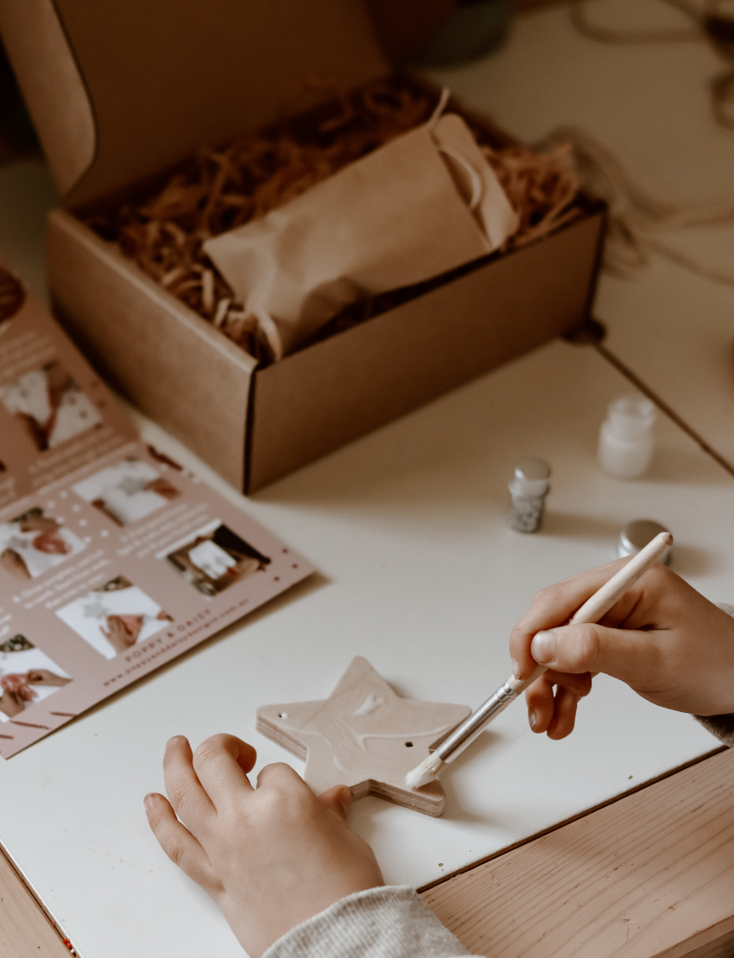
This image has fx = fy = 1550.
Can you tell how far the paintbrush near [521, 686] is from the camera? Measure in mm. Format: JSON
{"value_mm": 616}
I'd like the distance from the camera to the white paintbrush handle. Measure in mm. Format: JSON
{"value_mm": 590}
How long would a straight line from the small glass jar near [528, 494] to the paintbrush near [521, 686] be? Measure in mm. Format: JSON
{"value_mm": 142}
Say the depth of the wrapped brown paper package. Measure in mm. Format: JSON
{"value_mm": 769}
Does pixel [325, 655] sit beyond the 480 mm mark from the camera? Format: JSON
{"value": true}
